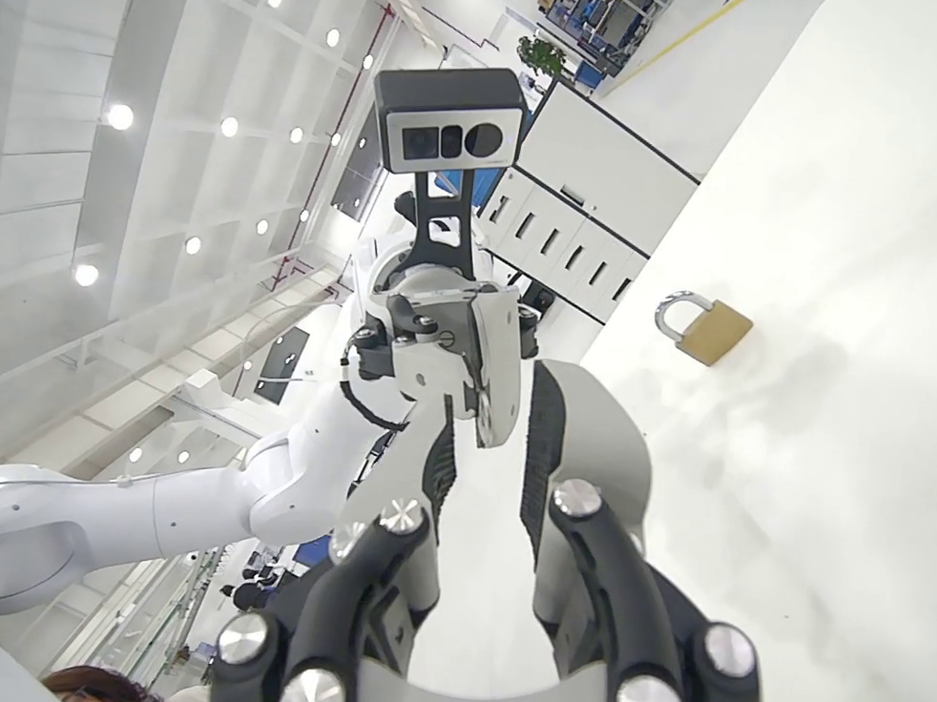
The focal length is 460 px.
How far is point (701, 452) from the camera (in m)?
0.308
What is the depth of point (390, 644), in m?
0.078
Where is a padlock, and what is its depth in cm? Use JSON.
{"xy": [718, 326], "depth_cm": 32.4}
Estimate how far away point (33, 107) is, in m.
2.482
